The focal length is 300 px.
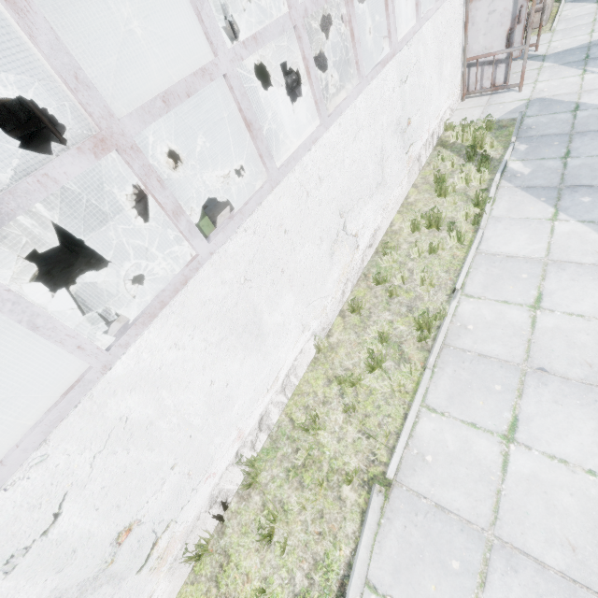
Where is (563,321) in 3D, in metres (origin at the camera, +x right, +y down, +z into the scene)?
(3.59, 0.31, 4.05)

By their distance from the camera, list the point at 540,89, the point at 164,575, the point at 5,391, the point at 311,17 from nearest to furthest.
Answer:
1. the point at 164,575
2. the point at 5,391
3. the point at 540,89
4. the point at 311,17

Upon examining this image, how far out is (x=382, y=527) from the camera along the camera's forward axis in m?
3.34

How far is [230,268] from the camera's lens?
3238 mm

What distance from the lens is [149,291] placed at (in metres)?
8.12

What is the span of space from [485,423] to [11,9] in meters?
5.34

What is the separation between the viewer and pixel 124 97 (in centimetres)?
1772

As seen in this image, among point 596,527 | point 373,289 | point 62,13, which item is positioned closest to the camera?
point 596,527

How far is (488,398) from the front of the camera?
12.4ft

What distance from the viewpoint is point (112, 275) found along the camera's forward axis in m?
9.51

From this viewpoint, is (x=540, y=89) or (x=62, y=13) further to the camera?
(x=62, y=13)

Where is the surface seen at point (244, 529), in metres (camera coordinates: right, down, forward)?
(-0.69, 2.92, 3.79)

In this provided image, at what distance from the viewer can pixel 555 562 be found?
276 centimetres

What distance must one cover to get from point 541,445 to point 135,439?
4252 millimetres

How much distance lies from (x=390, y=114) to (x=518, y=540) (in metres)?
6.38

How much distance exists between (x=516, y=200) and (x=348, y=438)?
5478mm

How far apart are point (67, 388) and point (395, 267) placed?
5169mm

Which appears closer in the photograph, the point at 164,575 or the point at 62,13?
the point at 164,575

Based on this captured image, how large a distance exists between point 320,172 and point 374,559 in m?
4.69

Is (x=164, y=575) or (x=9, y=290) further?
(x=164, y=575)

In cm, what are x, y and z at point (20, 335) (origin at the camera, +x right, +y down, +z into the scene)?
(-841, 111, 902)

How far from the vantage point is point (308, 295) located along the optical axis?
4.59 m

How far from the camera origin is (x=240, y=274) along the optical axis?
338 centimetres
